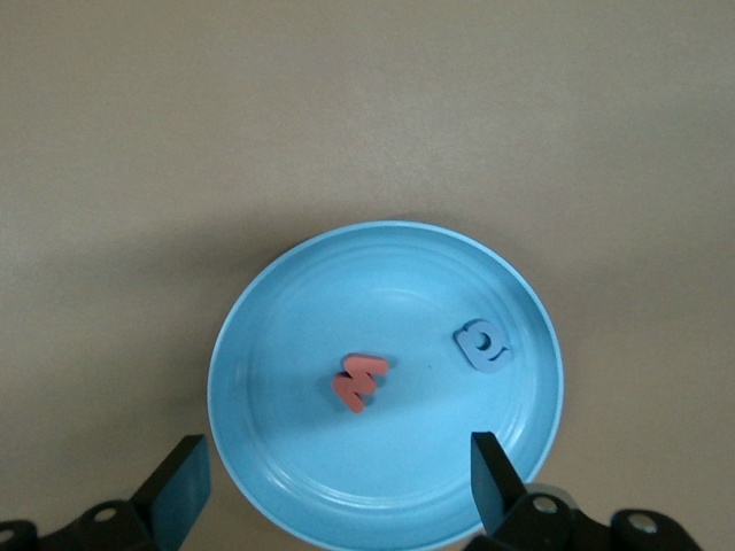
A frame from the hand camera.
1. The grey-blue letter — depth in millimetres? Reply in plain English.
Seen from the camera, the grey-blue letter lies at a depth of 259 millimetres.
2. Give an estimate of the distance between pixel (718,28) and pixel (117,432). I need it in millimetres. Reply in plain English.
From pixel (718,28) to pixel (117,432) it is 417 millimetres.
